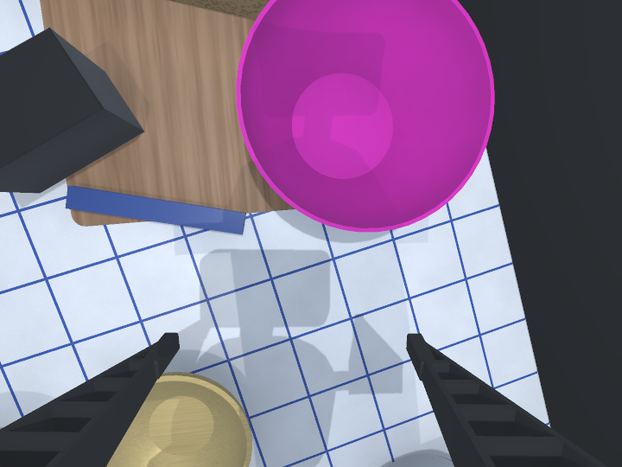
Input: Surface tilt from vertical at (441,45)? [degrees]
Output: 21 degrees.
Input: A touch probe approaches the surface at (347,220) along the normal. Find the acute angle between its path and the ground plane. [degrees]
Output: 15 degrees.
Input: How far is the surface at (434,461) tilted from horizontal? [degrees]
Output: 90 degrees.
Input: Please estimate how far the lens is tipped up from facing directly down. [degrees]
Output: 9 degrees.
